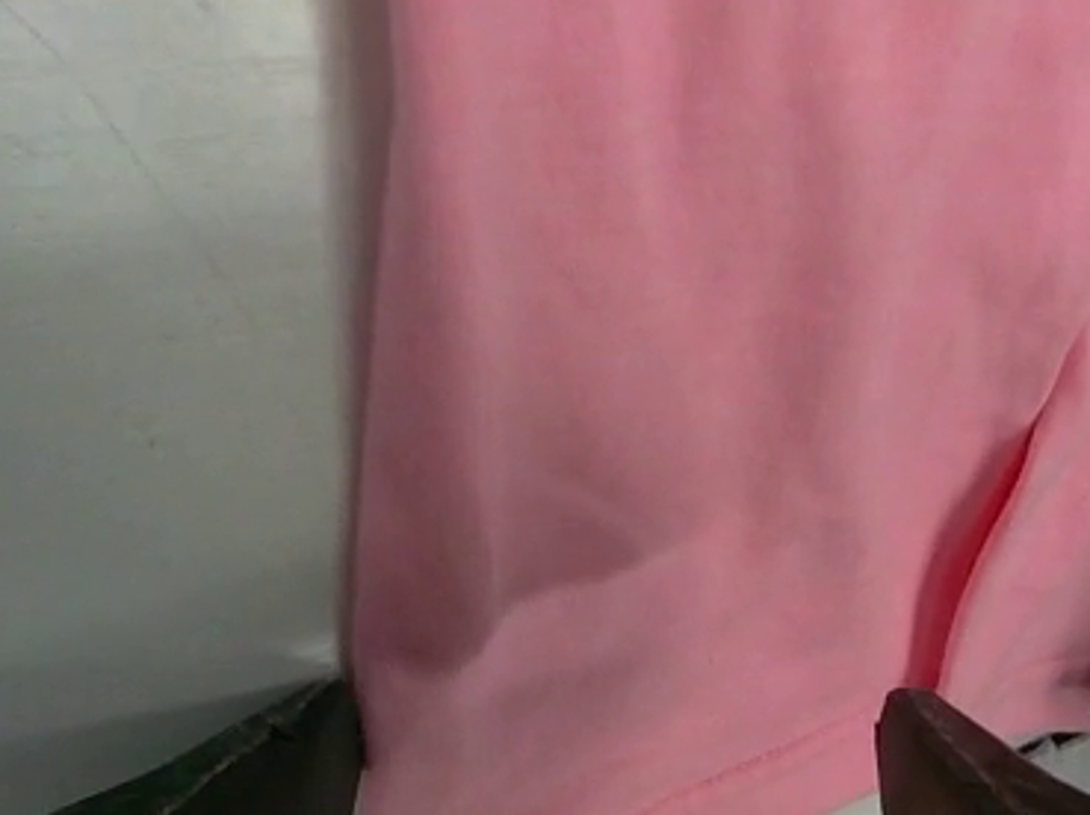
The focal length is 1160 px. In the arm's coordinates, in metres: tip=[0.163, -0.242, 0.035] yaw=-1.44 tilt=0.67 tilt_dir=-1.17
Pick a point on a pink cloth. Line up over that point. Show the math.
Pink cloth: at (861, 222)
Going straight down, the gripper lands at: (538, 638)
Offset right in the image ~ 0.051 m
Offset up in the image ~ 0.047 m
Image right, in the arm's axes = (cos(yaw), sin(yaw)) = (cos(-1.44), sin(-1.44)) = (0.130, -0.991)
Image up, in the arm's axes = (-sin(yaw), cos(yaw)) = (0.991, 0.130)
Move = offset right * image right + offset up * image up = 0.051 * (0.130, -0.991) + 0.047 * (0.991, 0.130) = (0.053, -0.044) m
New position = tip + move = (0.163, -0.242) + (0.053, -0.044) = (0.216, -0.286) m
Length of the move = sqrt(0.053**2 + (-0.044)**2) = 0.069 m
Lined up before the move (within 0.02 m)? 0.069 >= 0.02, so no
